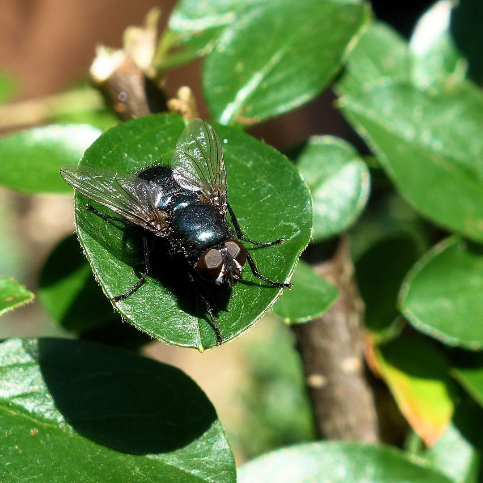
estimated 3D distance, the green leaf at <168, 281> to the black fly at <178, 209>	0.013 m
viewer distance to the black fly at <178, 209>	0.064 m
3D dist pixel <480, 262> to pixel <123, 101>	0.030 m
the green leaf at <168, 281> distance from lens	0.053 m
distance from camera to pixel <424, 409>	0.069 m
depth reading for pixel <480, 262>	0.070 m
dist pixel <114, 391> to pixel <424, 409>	0.027 m
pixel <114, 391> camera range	0.053 m
